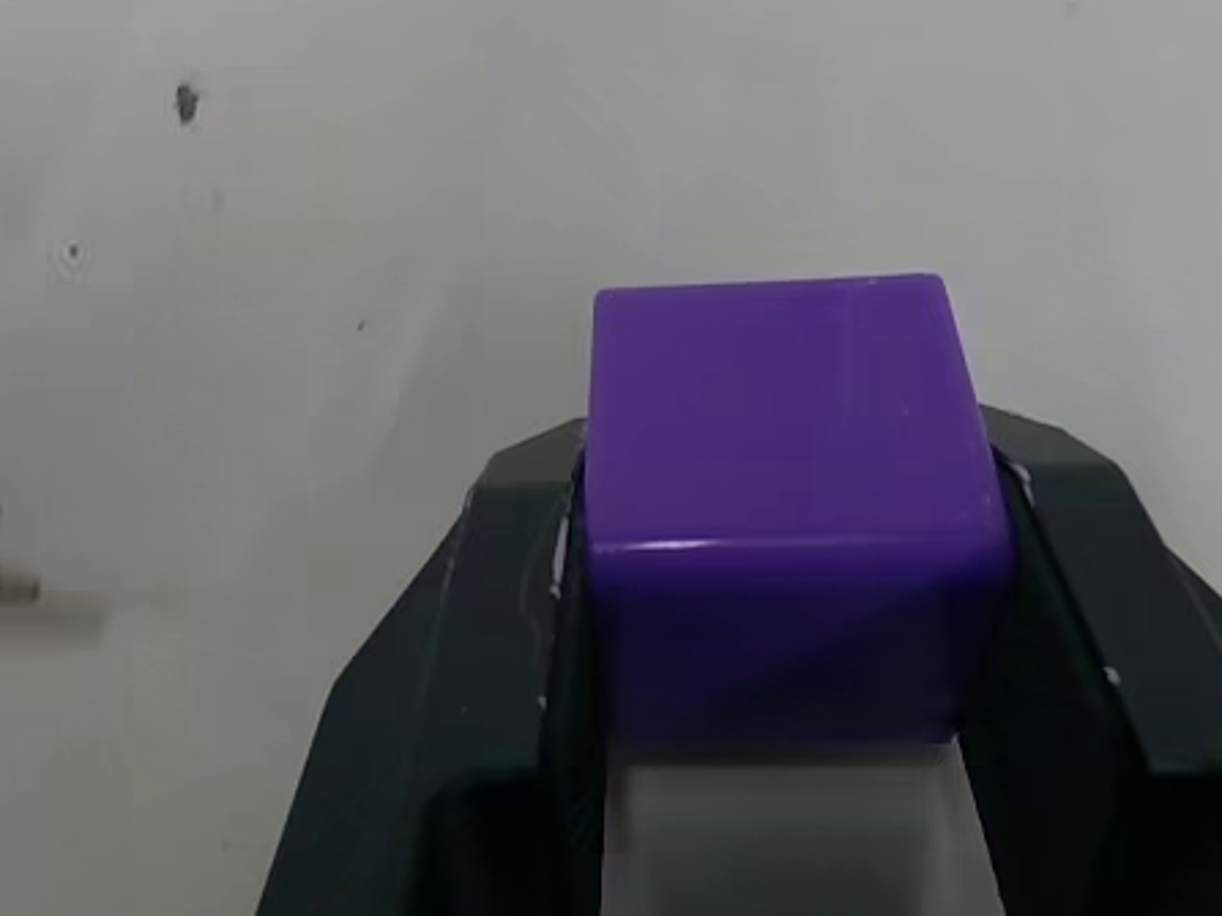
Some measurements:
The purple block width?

2.8cm

